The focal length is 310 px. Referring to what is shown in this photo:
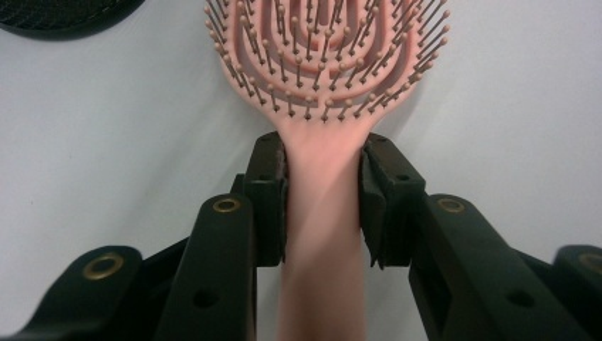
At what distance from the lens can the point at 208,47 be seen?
0.115 meters

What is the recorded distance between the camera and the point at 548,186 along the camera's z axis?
11.0 cm

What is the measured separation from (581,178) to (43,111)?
7.81 inches

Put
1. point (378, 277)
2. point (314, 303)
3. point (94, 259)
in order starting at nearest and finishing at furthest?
point (94, 259) → point (314, 303) → point (378, 277)

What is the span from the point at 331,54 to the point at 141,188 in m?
0.080

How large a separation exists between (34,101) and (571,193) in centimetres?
19.9

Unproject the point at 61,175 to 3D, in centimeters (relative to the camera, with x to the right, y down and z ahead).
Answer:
(-8.7, 0.2, 11.1)

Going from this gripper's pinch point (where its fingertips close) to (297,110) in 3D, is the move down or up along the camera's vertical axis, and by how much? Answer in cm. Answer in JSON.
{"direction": "up", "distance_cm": 2.0}

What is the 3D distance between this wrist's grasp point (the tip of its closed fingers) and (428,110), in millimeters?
44

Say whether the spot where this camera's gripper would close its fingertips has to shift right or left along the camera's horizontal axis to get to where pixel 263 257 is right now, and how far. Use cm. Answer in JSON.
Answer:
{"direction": "left", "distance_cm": 1.9}

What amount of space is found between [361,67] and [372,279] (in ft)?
0.232

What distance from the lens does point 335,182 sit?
0.088 m

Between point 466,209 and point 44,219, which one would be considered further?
point 44,219

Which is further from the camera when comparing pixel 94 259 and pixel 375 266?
pixel 375 266

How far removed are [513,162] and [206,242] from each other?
109 mm

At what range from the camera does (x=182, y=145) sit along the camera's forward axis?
4.41 inches

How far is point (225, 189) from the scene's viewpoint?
111 mm

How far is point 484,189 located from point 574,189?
3.2 cm

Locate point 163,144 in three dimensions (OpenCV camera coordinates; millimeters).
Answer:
(-50, -10, 112)

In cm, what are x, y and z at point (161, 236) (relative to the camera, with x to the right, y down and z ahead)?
(-5.0, 2.3, 10.9)

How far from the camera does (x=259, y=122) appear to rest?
11.2cm

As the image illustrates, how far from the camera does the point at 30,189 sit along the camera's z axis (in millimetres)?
111

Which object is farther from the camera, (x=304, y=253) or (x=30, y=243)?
(x=30, y=243)

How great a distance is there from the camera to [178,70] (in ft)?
0.375

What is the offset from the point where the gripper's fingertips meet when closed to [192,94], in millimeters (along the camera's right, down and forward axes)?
(-50, -30, 2)

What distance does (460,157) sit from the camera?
11.1 centimetres

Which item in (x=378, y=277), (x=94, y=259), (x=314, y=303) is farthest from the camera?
(x=378, y=277)
